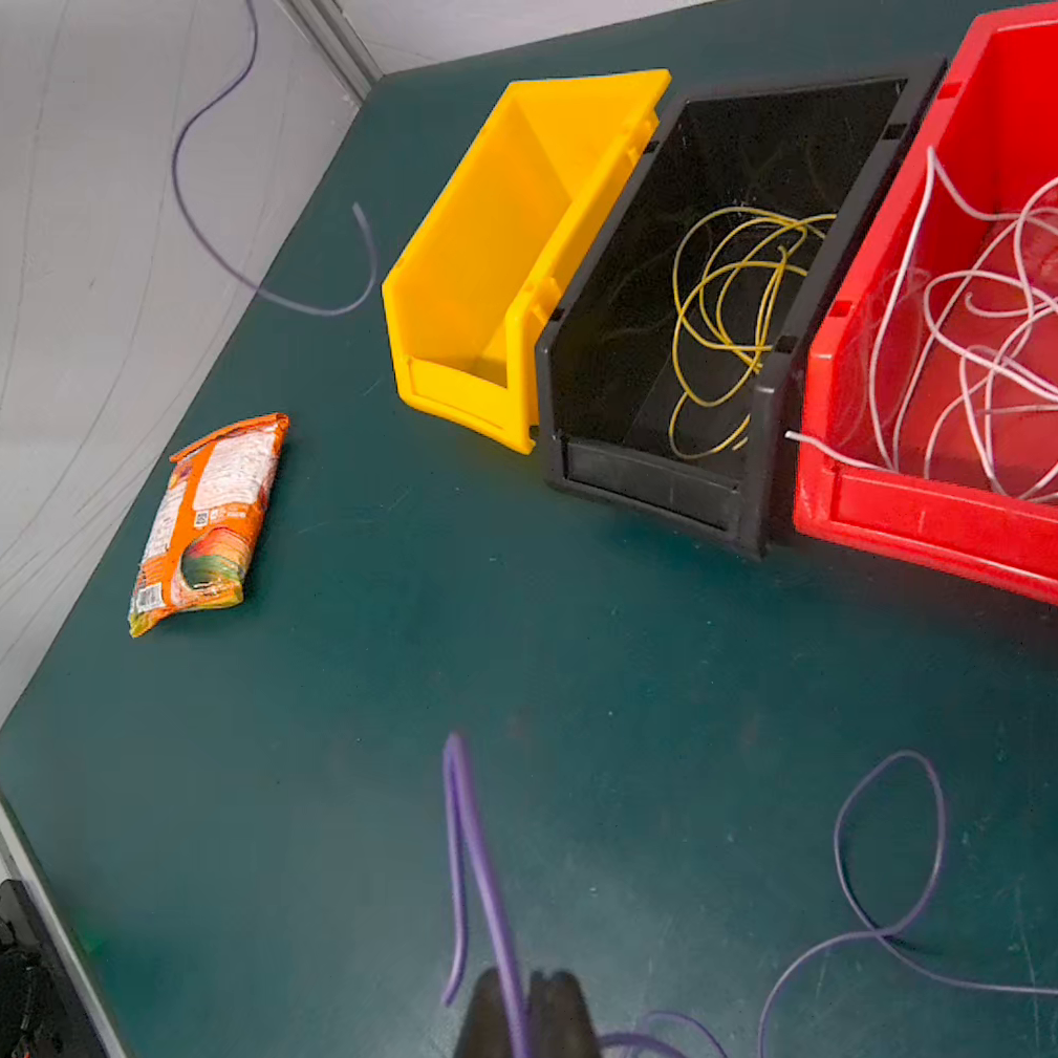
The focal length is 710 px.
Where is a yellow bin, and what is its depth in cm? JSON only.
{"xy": [493, 255], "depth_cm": 43.4}
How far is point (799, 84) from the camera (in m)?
0.323
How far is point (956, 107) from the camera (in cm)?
25.1
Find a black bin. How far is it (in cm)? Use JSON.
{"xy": [794, 150], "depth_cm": 34.2}
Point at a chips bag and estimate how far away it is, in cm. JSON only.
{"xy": [192, 565], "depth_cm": 51.9}
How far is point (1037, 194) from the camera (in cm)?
28.8
